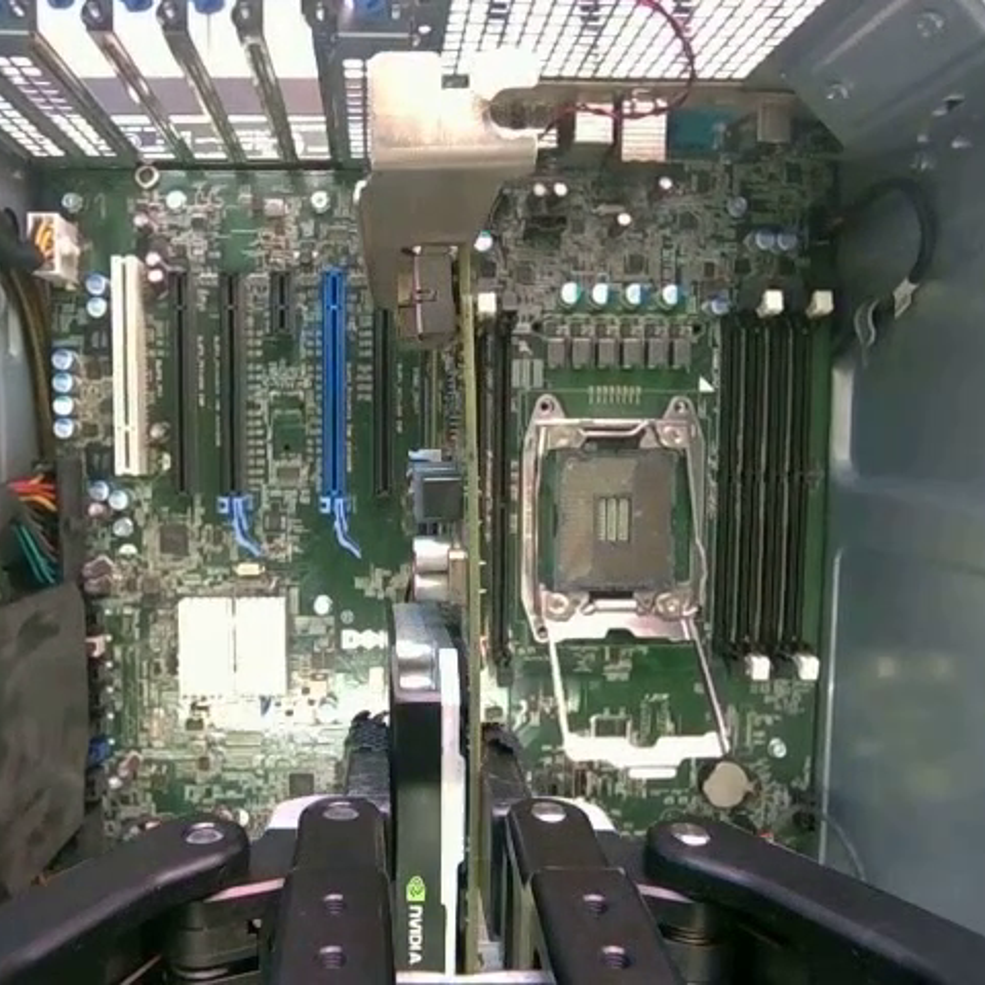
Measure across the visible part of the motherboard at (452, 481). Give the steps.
Real size ≈ 30.2 cm
Edges: (91, 480), (820, 484)
Size in the image = sqrt((820 - 91)^2 + (484 - 480)^2) = 729 px
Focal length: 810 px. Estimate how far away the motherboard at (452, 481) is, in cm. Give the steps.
Depth = focal length * real size / size in the image = 810 * 30.2 / 729 = 33.6 cm
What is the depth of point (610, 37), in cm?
25.9
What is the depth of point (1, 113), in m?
0.268
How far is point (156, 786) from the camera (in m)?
0.341
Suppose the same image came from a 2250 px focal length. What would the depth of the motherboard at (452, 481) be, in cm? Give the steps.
Depth = focal length * real size / size in the image = 2250 * 30.2 / 729 = 93.2 cm
